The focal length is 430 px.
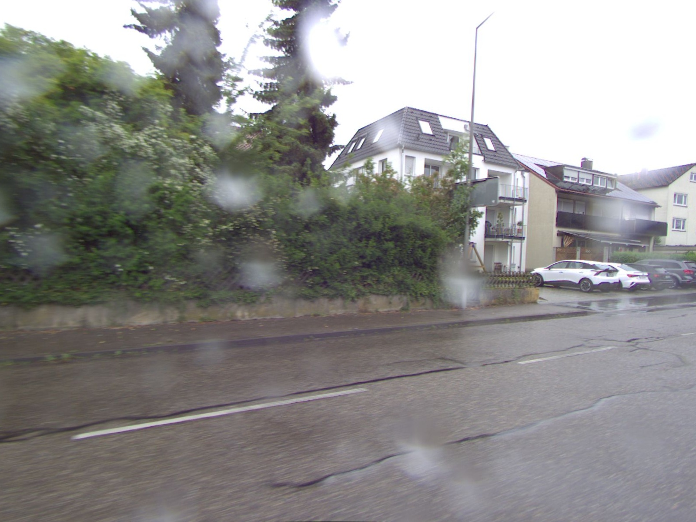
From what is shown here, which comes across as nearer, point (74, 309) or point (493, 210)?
point (74, 309)

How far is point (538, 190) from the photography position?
37.0 m

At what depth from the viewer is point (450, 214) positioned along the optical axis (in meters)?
13.1

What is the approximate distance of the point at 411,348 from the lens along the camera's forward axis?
12.4 meters

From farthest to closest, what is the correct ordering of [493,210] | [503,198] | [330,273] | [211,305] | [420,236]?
[493,210] > [503,198] > [420,236] > [330,273] > [211,305]

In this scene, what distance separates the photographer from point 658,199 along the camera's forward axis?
4913cm

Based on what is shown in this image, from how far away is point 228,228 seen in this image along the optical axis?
9.50m

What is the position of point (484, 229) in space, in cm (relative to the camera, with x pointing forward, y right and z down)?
(3423, 1073, -236)

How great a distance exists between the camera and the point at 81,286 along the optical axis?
314 inches

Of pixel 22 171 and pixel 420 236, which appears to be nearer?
pixel 22 171

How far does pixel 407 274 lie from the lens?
40.8 ft

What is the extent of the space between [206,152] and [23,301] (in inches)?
166

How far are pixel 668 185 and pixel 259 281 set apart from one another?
5494 centimetres

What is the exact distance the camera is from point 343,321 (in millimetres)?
9613

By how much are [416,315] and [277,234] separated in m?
3.93

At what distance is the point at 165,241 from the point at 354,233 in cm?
479

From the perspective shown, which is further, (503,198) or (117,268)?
(503,198)

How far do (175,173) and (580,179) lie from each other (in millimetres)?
39993

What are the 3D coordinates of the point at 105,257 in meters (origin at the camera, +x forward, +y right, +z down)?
(8.39, -4.85, -0.07)

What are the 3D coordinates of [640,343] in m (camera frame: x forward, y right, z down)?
(8.23, 5.49, 1.48)

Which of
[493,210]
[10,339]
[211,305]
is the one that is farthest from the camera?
[493,210]

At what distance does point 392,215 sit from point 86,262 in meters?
7.43

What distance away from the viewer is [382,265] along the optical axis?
11.9 m
